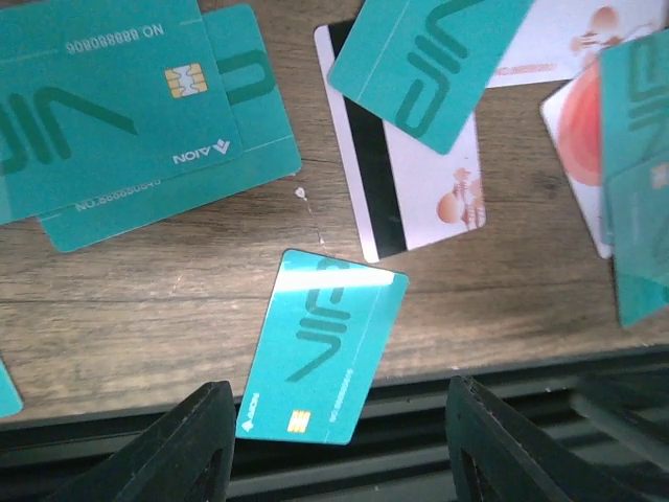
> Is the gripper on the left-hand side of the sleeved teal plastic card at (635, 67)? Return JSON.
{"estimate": true}
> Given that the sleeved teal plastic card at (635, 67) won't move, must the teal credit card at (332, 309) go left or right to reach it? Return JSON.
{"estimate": "right"}
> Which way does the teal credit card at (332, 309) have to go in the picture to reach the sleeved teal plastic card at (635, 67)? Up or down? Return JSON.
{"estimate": "up"}
